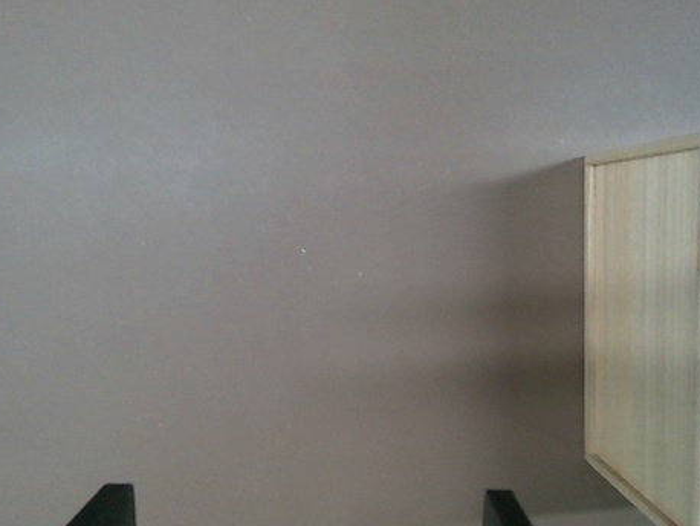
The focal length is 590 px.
> Estimate the camera's range to the point at (604, 424). Answer in cm.
64
> Estimate the camera's range to the point at (306, 479). Answer in cm.
66
> Estimate the camera's range to the point at (130, 173). Answer in cm.
63
> Estimate the camera's range to the point at (297, 331). Answer in cm.
65
> Estimate the camera's range to the point at (642, 447). Answer in cm.
55
> Estimate the camera's range to the point at (101, 303). Answer in cm.
64
> I'd like the distance from the camera to the point at (612, 190). Answer in cm.
60
